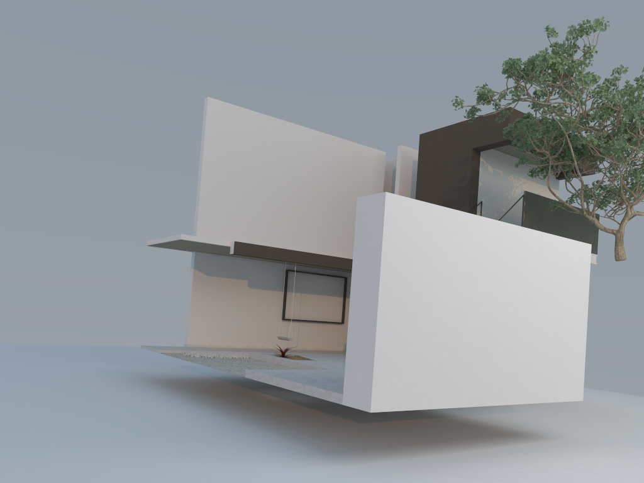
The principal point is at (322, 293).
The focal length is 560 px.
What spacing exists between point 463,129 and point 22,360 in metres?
12.0

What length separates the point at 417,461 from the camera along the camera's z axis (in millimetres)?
6529

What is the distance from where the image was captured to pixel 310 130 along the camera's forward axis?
14.6m

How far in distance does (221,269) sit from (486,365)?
773cm

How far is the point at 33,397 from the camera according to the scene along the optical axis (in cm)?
877

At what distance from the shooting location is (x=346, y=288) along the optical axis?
598 inches

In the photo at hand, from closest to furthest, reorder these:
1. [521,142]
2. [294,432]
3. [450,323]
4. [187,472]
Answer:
[187,472] → [450,323] → [294,432] → [521,142]

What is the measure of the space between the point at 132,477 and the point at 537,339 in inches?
214

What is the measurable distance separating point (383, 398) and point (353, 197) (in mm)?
10208

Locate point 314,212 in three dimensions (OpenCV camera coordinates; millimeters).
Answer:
(-191, -2162, 14685)

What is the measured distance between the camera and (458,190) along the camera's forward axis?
43.3 ft

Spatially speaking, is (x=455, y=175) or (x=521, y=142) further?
(x=455, y=175)

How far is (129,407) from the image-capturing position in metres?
8.57

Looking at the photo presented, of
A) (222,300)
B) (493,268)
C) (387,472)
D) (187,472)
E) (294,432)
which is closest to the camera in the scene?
(187,472)

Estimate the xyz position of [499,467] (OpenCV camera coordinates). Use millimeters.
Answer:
(2086, 2038, 6518)

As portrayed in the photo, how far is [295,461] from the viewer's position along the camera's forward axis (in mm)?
6135

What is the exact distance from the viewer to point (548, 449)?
770 centimetres

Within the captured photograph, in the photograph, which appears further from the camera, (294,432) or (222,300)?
(222,300)

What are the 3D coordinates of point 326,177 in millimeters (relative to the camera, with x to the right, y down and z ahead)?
(110, -3119, 14887)

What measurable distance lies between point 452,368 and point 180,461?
10.7 ft

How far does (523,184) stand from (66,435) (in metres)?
12.0

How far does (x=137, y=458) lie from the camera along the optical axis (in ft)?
19.0

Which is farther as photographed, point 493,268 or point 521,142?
point 521,142
